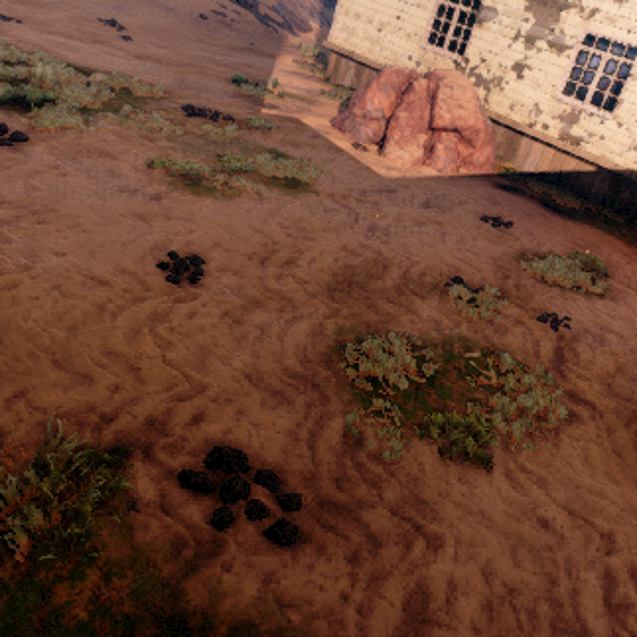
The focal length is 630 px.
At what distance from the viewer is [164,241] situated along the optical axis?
6855 millimetres

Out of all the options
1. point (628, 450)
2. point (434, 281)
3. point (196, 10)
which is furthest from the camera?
point (196, 10)

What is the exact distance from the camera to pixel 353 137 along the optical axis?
12.6 meters

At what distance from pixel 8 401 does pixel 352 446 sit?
2.27 meters

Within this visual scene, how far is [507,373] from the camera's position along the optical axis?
5.95 m

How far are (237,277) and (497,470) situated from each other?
3194 millimetres

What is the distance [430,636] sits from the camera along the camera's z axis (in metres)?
3.59

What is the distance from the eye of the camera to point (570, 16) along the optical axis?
40.4ft

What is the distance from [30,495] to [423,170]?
9.78 metres

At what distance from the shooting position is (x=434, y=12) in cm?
1474

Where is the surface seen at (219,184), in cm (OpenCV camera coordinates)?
(-130, -185, 852)

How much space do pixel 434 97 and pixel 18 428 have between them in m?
10.7

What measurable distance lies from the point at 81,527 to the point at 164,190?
17.3ft

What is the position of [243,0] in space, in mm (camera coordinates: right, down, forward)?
(-2656, -11427, 21746)

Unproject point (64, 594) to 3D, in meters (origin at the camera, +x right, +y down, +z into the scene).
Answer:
(-1.17, 1.27, 3.30)

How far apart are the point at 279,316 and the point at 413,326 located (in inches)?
56.2

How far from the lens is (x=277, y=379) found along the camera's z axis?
522 cm

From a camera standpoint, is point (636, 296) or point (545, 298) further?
point (636, 296)

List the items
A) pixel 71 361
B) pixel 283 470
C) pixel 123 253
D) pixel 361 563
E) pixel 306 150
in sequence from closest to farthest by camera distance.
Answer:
pixel 361 563, pixel 283 470, pixel 71 361, pixel 123 253, pixel 306 150

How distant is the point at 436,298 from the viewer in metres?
7.27

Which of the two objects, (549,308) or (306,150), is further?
(306,150)

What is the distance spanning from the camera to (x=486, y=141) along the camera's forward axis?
12.5 metres

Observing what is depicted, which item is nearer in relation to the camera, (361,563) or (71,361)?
(361,563)
